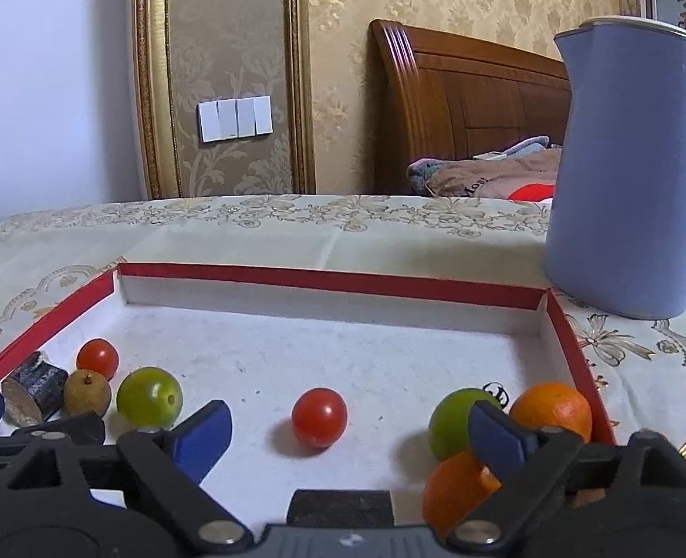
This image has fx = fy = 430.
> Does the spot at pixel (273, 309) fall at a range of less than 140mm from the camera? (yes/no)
no
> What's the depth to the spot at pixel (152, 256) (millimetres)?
399mm
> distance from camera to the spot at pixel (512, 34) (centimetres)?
142.0cm
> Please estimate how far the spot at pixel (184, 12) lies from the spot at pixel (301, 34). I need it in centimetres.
28.5cm
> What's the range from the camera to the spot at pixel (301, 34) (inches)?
36.3in
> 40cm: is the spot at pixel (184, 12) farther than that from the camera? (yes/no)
yes
